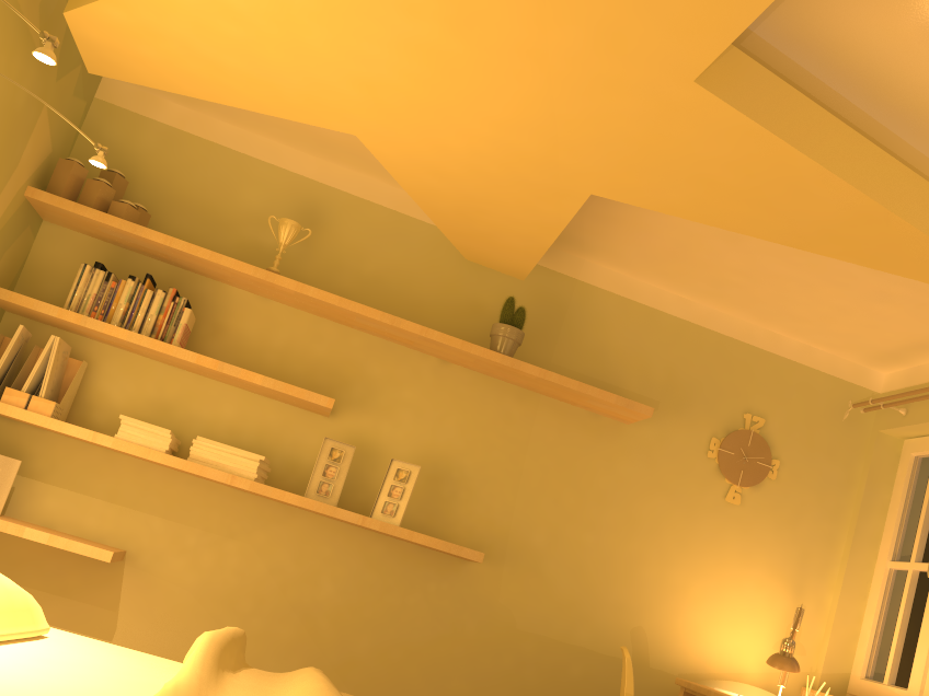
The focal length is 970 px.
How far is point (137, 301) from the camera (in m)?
3.823
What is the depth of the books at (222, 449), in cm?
386.5
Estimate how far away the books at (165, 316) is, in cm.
385.8
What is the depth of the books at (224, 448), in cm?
385.8
